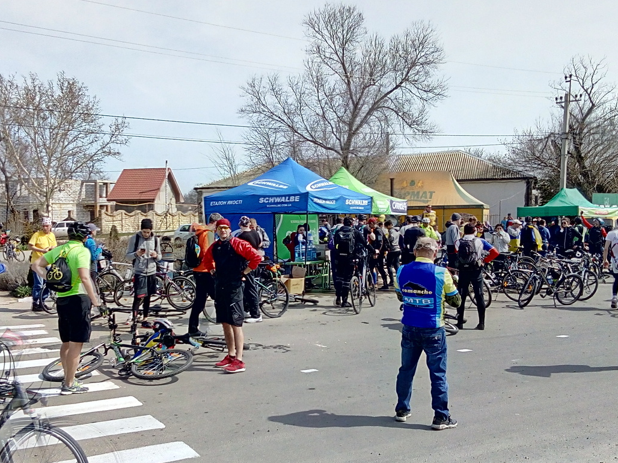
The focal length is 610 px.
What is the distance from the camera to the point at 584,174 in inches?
1925

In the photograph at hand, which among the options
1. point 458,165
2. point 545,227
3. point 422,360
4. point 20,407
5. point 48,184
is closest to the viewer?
point 20,407

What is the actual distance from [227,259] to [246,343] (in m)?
2.36

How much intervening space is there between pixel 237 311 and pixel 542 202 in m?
51.1

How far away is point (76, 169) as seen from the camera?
3478 centimetres

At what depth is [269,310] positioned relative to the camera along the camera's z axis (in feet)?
41.1

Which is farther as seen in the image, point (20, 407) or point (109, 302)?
point (109, 302)

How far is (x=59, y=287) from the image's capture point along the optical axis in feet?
20.9

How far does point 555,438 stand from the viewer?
5481 millimetres

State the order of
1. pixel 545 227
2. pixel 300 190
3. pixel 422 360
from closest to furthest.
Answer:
pixel 422 360 < pixel 300 190 < pixel 545 227

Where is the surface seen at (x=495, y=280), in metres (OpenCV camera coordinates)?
(4.72, 1.25, 15.73)

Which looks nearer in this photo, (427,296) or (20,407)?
(20,407)

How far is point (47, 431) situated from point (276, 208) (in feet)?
41.7

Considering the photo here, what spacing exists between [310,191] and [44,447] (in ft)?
41.6

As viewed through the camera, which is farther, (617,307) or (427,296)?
(617,307)

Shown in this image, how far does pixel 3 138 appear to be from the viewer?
1309 inches

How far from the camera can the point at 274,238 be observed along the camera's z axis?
1821 cm

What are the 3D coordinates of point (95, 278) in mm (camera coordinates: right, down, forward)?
(-4528, 996, 12596)

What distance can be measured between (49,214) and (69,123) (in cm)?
665

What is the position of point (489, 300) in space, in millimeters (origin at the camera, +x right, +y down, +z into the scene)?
(3591, 1390, 12312)

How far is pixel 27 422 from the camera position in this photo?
341cm

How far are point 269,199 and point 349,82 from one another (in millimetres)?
28222

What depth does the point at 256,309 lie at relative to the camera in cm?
1132
